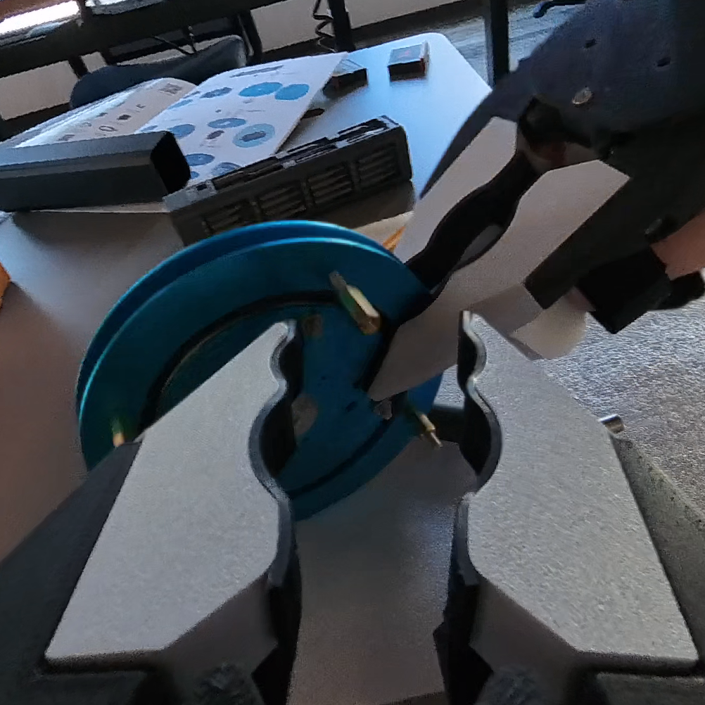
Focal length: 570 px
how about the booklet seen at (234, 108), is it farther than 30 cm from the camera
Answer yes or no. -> yes
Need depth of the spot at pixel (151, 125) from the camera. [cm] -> around 61.9 cm
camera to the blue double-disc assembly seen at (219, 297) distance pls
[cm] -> around 15.3 cm
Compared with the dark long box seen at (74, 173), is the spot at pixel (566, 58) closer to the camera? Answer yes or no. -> yes
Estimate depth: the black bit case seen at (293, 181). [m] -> around 0.388 m
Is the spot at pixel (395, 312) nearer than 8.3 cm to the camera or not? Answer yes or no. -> no
